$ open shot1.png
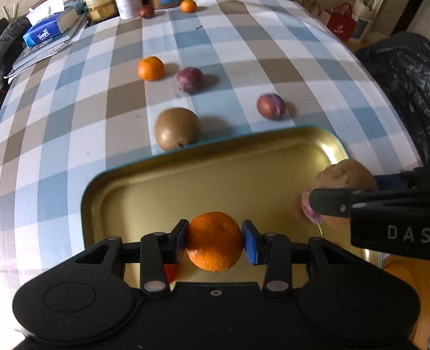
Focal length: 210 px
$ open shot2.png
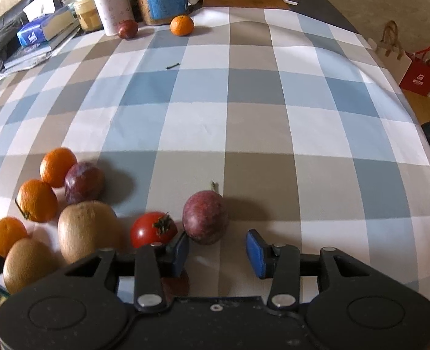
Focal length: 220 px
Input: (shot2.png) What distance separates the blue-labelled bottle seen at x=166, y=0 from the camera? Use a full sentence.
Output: The camera depth at the blue-labelled bottle seen at x=166, y=0 is 300 mm.
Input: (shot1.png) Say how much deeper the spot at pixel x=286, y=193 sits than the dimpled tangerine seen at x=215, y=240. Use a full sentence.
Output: The front-to-back separation from the dimpled tangerine seen at x=215, y=240 back to the spot at pixel x=286, y=193 is 103 mm.
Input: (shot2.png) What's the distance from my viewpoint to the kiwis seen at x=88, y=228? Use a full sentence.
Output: The camera sees the kiwis seen at x=88, y=228 at a depth of 133 mm.
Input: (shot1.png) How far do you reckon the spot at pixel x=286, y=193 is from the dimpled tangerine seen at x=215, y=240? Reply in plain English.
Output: Straight-line distance, the spot at pixel x=286, y=193 to the dimpled tangerine seen at x=215, y=240: 134 mm.
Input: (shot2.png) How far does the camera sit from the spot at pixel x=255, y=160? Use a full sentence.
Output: The depth of the spot at pixel x=255, y=160 is 200 mm.
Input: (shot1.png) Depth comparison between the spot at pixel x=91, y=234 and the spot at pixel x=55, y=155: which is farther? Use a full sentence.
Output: Ranking the spot at pixel x=91, y=234 and the spot at pixel x=55, y=155 by depth, the farther comes out as the spot at pixel x=55, y=155.
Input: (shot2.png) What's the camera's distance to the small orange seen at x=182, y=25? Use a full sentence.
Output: The estimated depth of the small orange seen at x=182, y=25 from the camera is 297 mm.
